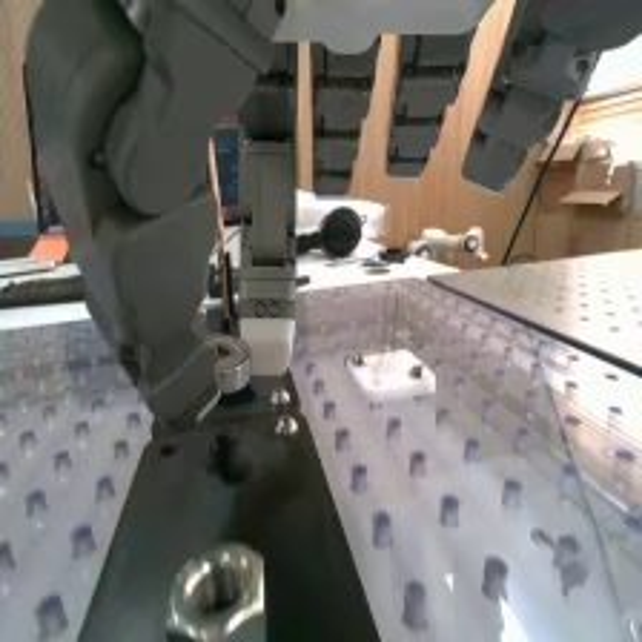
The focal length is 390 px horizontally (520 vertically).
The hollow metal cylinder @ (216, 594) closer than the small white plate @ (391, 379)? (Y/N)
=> Y.
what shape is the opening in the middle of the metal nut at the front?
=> round
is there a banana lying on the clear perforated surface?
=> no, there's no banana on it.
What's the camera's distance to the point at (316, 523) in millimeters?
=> 130
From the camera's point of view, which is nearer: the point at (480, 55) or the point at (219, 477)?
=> point at (219, 477)
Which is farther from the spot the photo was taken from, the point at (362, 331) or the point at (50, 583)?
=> point at (362, 331)
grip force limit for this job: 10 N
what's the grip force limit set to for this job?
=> the grip force limit is 10 N.
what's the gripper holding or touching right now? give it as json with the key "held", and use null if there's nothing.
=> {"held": "silver metal ring or nut"}
